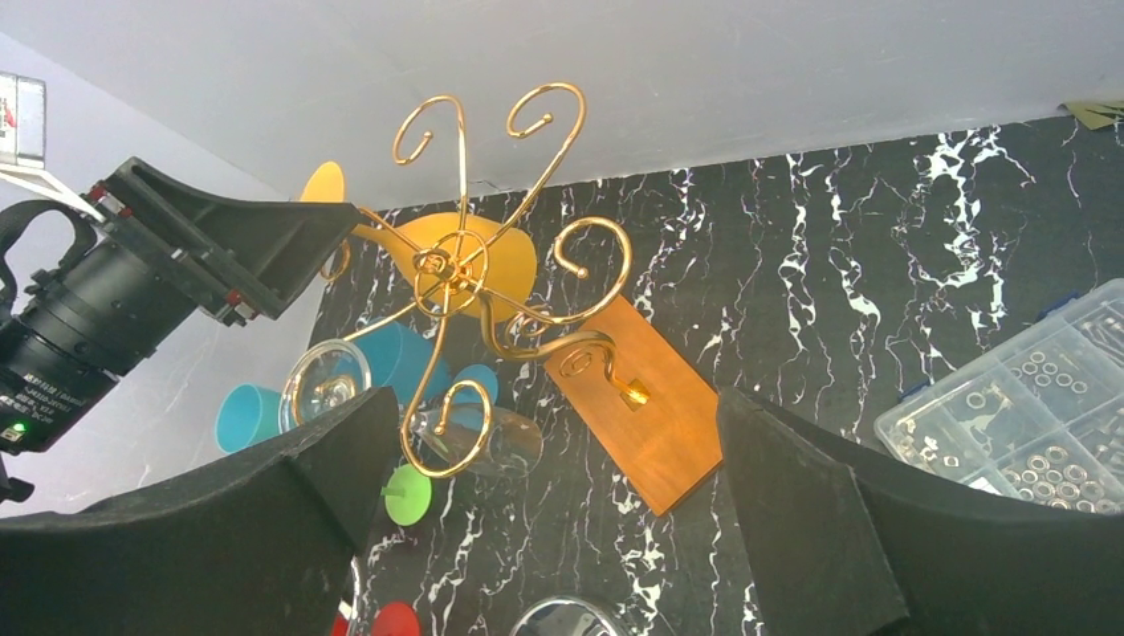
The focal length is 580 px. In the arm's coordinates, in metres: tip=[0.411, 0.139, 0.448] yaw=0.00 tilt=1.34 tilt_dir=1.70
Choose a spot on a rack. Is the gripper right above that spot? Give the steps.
Rack: at (456, 259)
Going straight down, the gripper lands at: (805, 524)
Error right in the image ≈ -0.127 m
Error up in the image ≈ 0.135 m
Image right, in the arm's axes = (cos(yaw), sin(yaw)) = (cos(0.00), sin(0.00)) = (1.000, 0.000)
Image up, in the arm's axes = (-sin(yaw), cos(yaw)) = (0.000, 1.000)
Move = error right * image right + error up * image up = -0.127 * (1.000, 0.000) + 0.135 * (0.000, 1.000) = (-0.127, 0.135) m
New position = tip + move = (0.411, 0.139) + (-0.127, 0.135) = (0.284, 0.274) m
Length of the move = sqrt((-0.127)^2 + 0.135^2) = 0.185 m
Lined up (within 0.02 m)? 0.185 >= 0.02, so no
